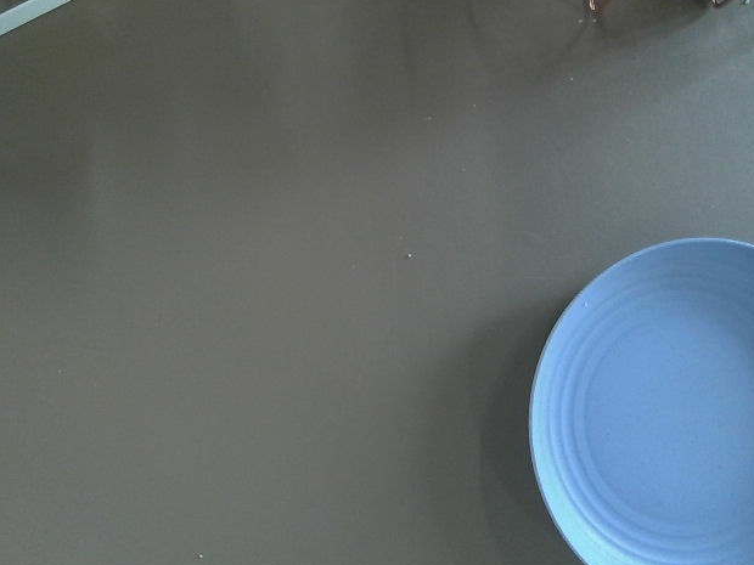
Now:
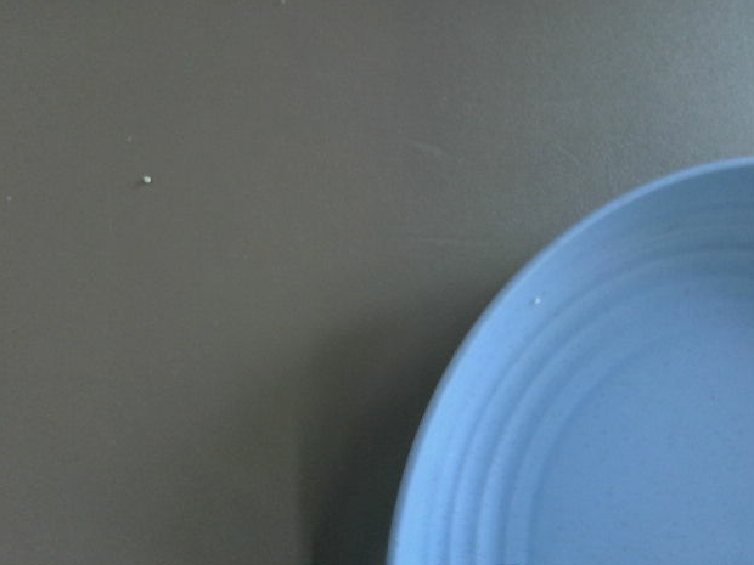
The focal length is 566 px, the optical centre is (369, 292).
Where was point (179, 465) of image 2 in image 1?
[429, 380]
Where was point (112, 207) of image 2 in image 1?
[395, 268]
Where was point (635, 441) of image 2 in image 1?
[633, 368]
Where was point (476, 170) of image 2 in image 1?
[554, 244]
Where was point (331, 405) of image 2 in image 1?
[492, 353]
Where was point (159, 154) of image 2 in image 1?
[413, 244]
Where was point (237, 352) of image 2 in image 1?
[451, 331]
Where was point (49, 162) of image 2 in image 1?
[367, 250]
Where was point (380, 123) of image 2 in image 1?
[509, 224]
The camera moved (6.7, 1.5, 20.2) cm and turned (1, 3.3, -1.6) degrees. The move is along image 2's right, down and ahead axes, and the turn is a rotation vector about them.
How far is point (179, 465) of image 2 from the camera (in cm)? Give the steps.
Match in image 1: (429, 380)
Lens distortion: small
With the camera's turn undone = (429, 380) rotated by (-1, -3.3, 1.6) degrees = (394, 391)
Disparity in x = 394 - 179 = 215 px
Pixels from centre = 394 - 369 = 25 px
Depth = (focal length * move right - pixels from centre * move ahead) / disparity = (566 * 6.7 - 25 * 20.2) / 215 = (3792.2 - 505) / 215 = 3287.2 / 215 = 15.3 cm
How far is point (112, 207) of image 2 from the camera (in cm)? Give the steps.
Match in image 1: (395, 268)
Lens distortion: small
With the camera's turn undone = (395, 268) rotated by (-1, -3.3, 1.6) degrees = (363, 278)
Disparity in x = 363 - 112 = 251 px
Pixels from centre = 363 - 369 = -6 px
Depth = (focal length * move right - pixels from centre * move ahead) / disparity = (566 * 6.7 - (-6) * 20.2) / 251 = (3792.2 - (-121.2)) / 251 = 3913.4 / 251 = 15.6 cm
